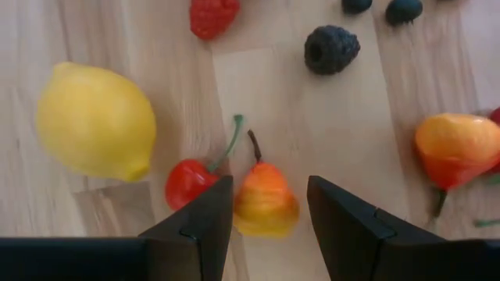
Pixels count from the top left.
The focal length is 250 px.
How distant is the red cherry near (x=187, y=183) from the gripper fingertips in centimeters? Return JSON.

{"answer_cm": 3.8}

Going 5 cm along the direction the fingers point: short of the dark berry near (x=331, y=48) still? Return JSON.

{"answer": false}

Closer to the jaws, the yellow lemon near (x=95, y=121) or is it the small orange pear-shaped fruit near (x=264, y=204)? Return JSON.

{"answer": "small orange pear-shaped fruit"}

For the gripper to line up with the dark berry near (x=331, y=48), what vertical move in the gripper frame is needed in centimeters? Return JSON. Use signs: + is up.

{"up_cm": 5.6}

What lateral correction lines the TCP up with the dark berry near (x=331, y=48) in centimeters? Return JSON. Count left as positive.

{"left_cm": -2.6}

